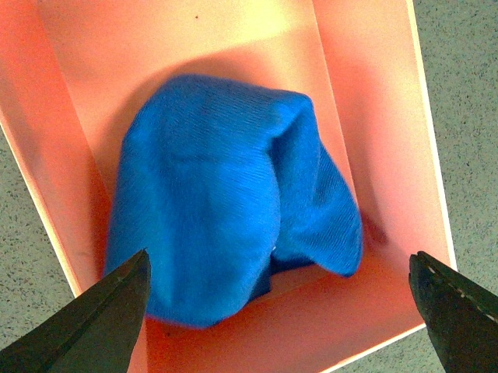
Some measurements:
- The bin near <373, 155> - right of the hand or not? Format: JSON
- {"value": true}
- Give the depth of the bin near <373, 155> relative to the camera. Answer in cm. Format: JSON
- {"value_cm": 24.9}
